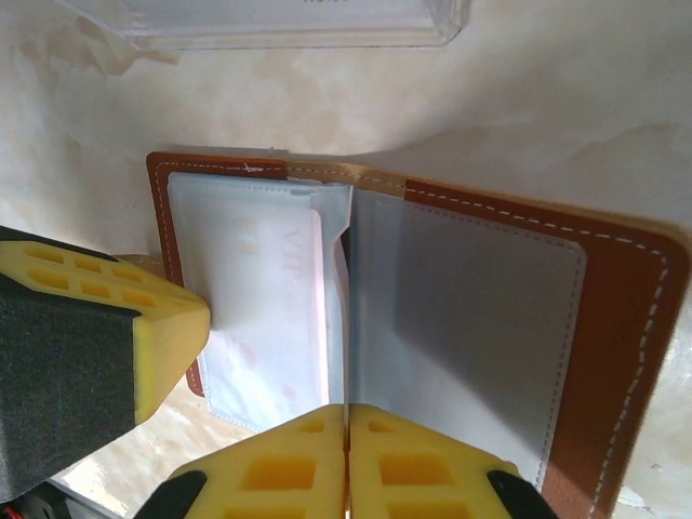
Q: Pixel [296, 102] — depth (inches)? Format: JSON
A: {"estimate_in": 4.8}
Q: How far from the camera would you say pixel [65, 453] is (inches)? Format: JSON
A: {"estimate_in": 4.4}
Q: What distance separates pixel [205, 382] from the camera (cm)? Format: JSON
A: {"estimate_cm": 16.6}
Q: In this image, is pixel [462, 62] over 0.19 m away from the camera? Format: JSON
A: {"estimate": false}
